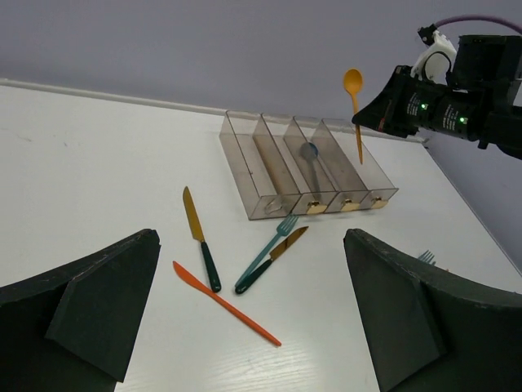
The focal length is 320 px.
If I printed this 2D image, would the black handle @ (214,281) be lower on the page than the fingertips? Yes
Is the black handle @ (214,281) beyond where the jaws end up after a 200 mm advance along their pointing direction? No
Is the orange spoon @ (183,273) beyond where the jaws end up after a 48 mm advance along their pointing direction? Yes
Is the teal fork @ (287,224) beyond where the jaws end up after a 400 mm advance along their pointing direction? No
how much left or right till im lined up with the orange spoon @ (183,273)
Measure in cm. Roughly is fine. 10 cm left
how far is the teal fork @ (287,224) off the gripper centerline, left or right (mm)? 49 mm right
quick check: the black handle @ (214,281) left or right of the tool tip Left
